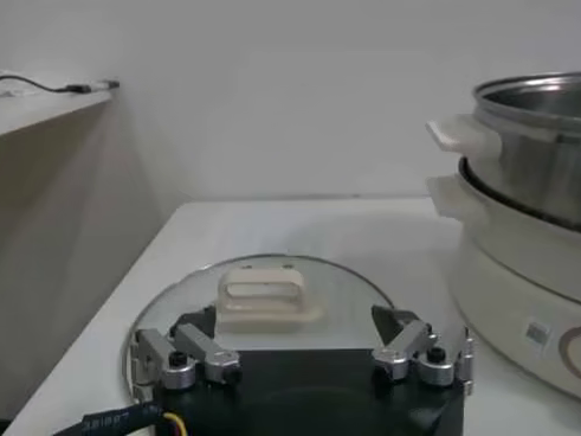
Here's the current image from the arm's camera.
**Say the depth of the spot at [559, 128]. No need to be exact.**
10 inches.

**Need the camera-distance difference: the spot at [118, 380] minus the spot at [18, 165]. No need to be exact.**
-14 inches.

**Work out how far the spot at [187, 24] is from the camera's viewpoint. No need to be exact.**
24 inches.

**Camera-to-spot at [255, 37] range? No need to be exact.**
24 inches.

